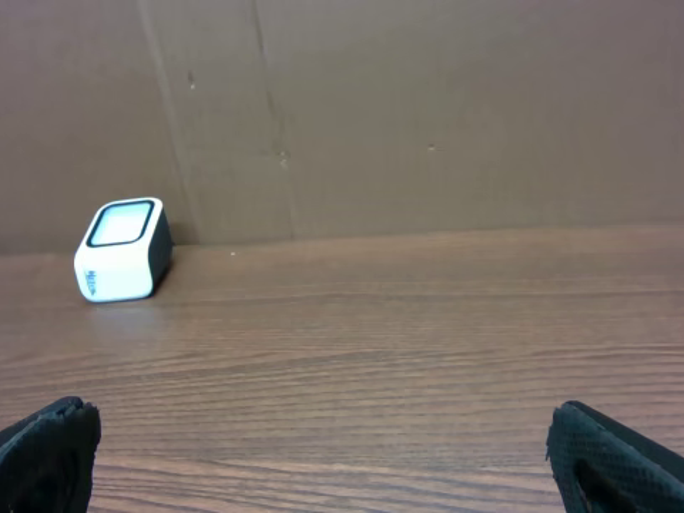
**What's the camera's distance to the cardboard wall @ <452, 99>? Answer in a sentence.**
By my estimate, the cardboard wall @ <452, 99> is 54.8 centimeters from the camera.

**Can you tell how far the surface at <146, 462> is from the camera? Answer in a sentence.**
From where the picture was taken, the surface at <146, 462> is about 32.3 centimeters away.

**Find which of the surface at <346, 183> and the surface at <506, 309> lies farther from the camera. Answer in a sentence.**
Between the surface at <346, 183> and the surface at <506, 309>, the one lying at greater depth is the surface at <346, 183>.

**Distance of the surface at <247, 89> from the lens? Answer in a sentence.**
The picture puts the surface at <247, 89> at a depth of 57.3 centimeters.

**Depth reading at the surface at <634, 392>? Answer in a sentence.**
The camera sees the surface at <634, 392> at a depth of 33.2 centimeters.

